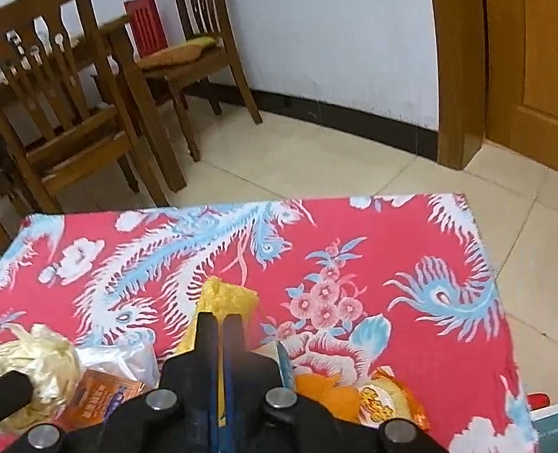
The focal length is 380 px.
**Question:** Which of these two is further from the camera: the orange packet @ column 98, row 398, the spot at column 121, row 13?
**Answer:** The spot at column 121, row 13

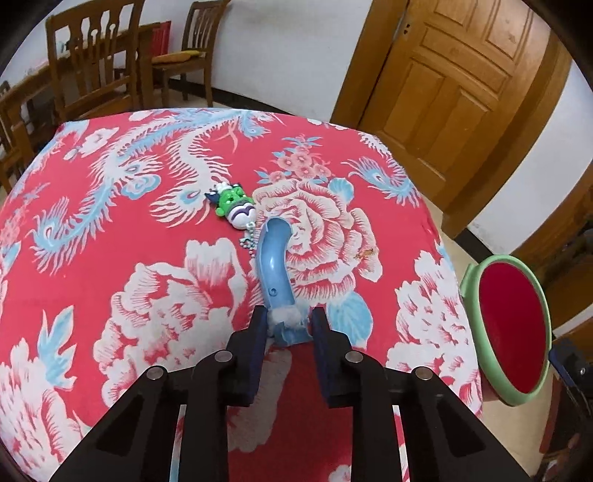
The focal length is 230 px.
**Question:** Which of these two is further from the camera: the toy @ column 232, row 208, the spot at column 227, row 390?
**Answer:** The toy @ column 232, row 208

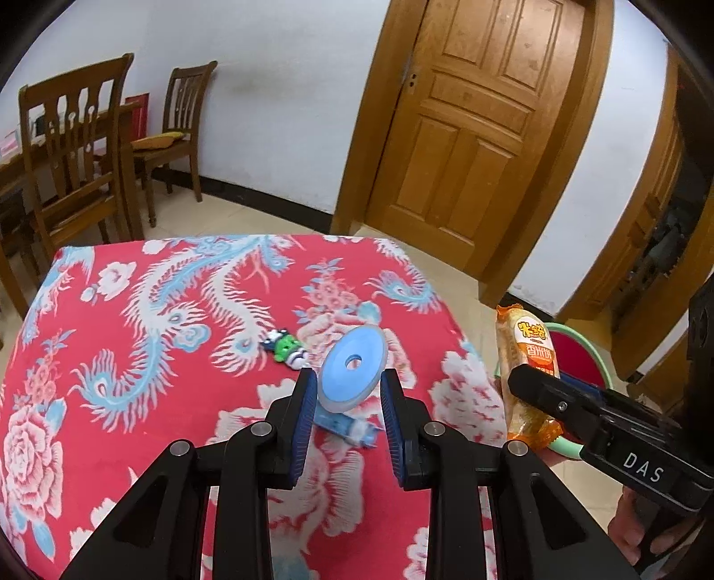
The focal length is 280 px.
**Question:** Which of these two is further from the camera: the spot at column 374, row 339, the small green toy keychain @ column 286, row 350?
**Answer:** The small green toy keychain @ column 286, row 350

